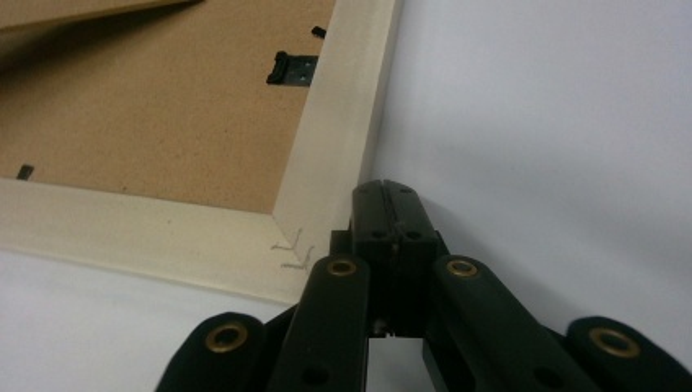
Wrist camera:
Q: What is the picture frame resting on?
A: A white surface
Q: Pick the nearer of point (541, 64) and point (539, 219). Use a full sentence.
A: Point (541, 64) and point (539, 219) differ in depth, and the closer of them is point (539, 219).
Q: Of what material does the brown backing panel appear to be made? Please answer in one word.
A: Fiberboard
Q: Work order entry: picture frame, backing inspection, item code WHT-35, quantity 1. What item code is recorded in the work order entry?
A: WHT-35
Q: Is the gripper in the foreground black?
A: Yes, the gripper in the foreground is black.
